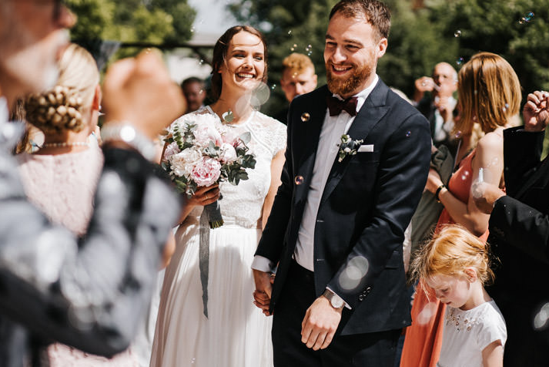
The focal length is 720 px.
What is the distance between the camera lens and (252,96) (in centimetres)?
468

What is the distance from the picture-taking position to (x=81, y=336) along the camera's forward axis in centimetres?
131

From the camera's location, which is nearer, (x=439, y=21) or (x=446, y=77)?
(x=446, y=77)

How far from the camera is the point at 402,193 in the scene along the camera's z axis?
339cm

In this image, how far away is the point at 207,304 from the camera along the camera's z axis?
431 centimetres

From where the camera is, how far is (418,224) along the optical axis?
5.66 m

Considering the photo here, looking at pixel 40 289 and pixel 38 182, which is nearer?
pixel 40 289

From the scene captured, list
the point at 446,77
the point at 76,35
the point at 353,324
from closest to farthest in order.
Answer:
the point at 353,324 < the point at 446,77 < the point at 76,35

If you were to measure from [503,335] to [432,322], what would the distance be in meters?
0.80

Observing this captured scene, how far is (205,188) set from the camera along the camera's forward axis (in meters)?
3.93

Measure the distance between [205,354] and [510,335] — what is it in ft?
5.69

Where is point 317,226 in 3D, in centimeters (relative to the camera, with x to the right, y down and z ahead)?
(20, 20, 343)

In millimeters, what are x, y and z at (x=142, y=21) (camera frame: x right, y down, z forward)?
(-5131, -6285, 27717)

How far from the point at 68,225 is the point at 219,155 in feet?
5.55

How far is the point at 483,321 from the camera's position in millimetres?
3841

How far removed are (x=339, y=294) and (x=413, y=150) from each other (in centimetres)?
77

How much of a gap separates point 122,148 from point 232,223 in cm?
306

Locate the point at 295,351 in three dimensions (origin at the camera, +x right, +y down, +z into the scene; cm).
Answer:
(10, 83, 359)

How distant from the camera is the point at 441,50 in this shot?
95.8ft

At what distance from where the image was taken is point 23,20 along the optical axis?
1.39m

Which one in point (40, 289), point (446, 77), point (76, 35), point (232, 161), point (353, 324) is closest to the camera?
point (40, 289)

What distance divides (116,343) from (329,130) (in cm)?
242

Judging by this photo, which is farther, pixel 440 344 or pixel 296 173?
pixel 440 344
